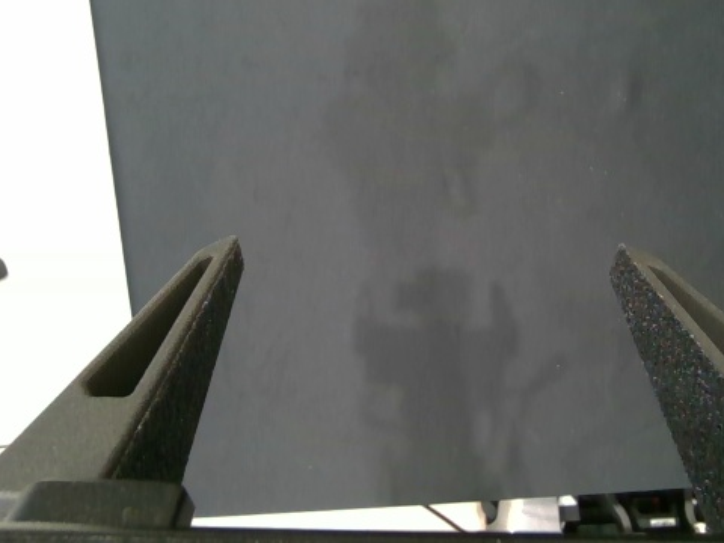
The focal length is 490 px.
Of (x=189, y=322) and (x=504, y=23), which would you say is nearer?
(x=189, y=322)

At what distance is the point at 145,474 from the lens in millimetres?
75

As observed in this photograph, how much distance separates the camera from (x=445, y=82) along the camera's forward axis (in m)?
0.397

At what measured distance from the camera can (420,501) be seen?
40.9 cm

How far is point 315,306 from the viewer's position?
41.9 cm

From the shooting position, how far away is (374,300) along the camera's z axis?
1.350 feet

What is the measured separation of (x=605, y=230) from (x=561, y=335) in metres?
0.092

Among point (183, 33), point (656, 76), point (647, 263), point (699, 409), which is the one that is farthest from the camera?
point (183, 33)

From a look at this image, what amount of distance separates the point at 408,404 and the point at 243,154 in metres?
0.255

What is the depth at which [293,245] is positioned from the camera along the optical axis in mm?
420

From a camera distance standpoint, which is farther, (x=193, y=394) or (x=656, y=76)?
(x=656, y=76)

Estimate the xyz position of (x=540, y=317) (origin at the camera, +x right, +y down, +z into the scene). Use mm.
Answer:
(146, 38, 391)

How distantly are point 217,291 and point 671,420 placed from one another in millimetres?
99

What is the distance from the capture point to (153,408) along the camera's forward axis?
78 mm

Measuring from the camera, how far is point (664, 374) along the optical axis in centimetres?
9.8

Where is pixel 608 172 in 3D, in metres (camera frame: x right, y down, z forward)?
(0.197, -0.079, 0.380)

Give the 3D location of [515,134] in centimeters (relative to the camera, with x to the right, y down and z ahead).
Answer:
(12.4, -11.1, 39.0)

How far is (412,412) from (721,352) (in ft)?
1.106

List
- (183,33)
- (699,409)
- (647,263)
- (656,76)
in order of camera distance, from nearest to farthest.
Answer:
(699,409) → (647,263) → (656,76) → (183,33)

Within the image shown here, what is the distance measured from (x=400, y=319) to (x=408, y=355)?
1.22 inches

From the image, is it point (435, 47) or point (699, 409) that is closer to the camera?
point (699, 409)

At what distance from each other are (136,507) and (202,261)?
61mm

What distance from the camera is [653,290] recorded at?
0.331ft
